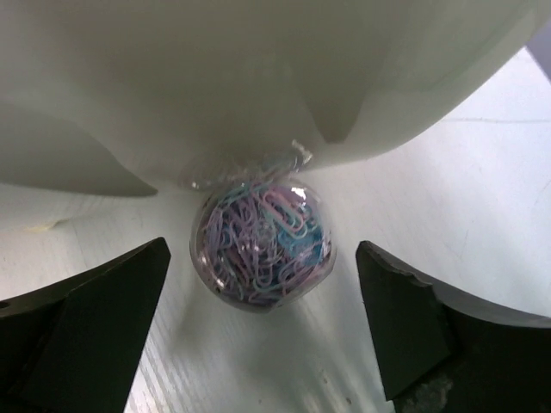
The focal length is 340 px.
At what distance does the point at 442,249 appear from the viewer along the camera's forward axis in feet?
0.626

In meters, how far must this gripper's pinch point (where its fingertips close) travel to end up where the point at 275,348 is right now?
0.060

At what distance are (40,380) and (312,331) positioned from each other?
0.427ft

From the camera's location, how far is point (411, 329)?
9.2 centimetres

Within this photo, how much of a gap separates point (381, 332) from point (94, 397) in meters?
0.090

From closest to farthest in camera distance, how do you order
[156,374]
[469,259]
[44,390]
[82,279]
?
[44,390], [82,279], [156,374], [469,259]

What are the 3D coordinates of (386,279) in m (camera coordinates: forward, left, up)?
(0.111, -0.036, -0.022)

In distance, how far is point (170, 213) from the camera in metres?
0.186

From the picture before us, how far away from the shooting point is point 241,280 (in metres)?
0.138

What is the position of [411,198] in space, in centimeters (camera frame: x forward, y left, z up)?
(19.7, -8.0, 0.8)

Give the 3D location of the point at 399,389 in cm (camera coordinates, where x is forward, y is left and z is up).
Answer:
(9.9, -3.7, -5.3)

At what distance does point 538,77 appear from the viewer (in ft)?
0.726

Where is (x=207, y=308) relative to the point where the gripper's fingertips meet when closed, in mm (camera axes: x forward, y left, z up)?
(27, 30, -34)

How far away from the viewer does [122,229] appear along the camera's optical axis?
18.2 cm

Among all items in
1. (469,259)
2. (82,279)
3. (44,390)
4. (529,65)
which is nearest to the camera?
(44,390)

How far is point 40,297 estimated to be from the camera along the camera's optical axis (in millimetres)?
83

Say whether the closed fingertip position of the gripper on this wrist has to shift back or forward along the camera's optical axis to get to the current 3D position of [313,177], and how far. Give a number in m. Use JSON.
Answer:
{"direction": "forward", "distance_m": 0.046}

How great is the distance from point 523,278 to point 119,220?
229mm

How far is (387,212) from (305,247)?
76 millimetres

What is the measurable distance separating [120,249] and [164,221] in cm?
2.7

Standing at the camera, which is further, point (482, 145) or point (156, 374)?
point (482, 145)

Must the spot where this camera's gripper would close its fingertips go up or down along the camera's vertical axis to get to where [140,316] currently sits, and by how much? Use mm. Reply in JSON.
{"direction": "down", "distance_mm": 21}

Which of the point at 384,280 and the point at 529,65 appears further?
the point at 529,65

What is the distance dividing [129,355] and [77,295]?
0.125 ft

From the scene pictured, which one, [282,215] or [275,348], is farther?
[275,348]

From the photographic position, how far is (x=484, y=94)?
8.54 inches

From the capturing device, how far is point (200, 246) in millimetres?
149
